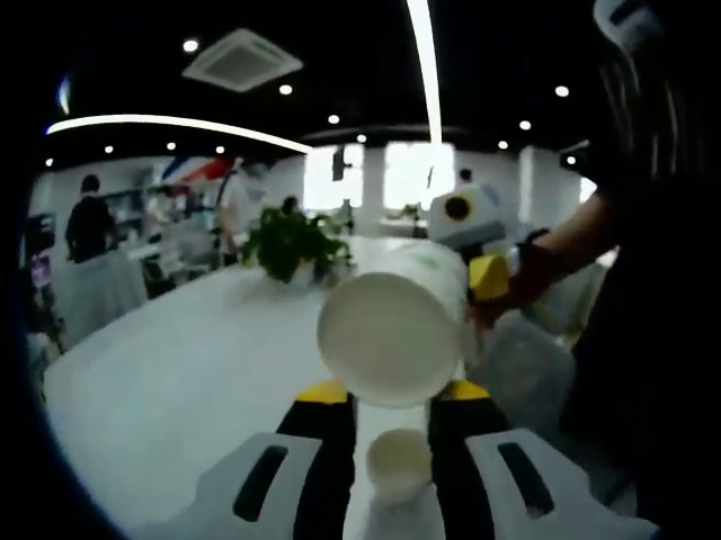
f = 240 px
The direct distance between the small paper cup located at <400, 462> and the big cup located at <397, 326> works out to 0.2 m.
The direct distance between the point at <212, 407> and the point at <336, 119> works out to 4.6 m.
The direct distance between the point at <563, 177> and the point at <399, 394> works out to 5.7 m.
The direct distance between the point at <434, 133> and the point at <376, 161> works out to 1.5 m.
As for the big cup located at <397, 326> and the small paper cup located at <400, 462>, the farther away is the small paper cup.
